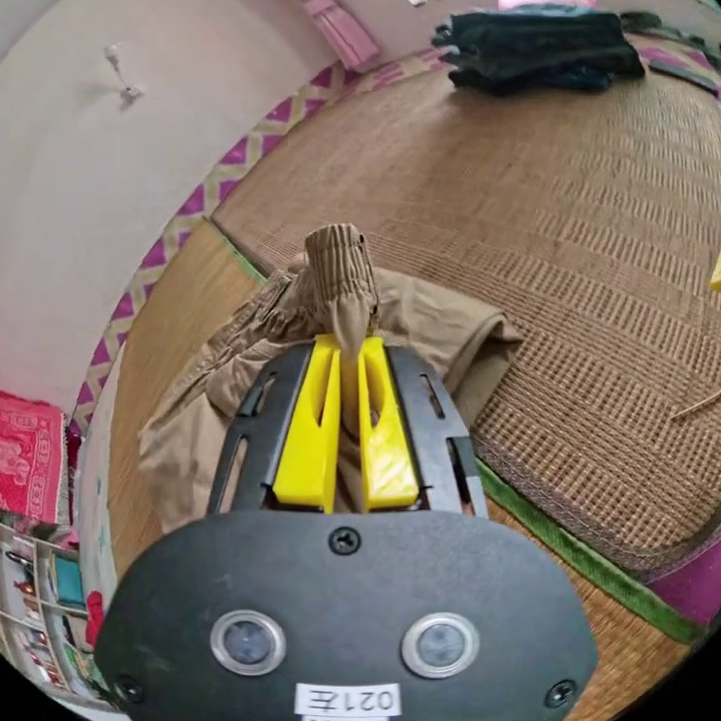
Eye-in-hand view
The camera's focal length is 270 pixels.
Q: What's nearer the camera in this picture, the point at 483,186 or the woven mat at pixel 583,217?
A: The woven mat at pixel 583,217 is nearer the lens.
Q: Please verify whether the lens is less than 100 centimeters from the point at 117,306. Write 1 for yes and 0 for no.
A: 0
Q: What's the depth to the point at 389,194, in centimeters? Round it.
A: I'd say 66 centimeters.
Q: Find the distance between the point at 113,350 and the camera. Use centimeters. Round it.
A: Roughly 211 centimeters from the viewpoint.
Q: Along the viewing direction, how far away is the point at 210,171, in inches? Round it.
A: The depth is 75 inches.
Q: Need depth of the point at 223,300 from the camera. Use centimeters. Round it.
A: Around 95 centimeters.
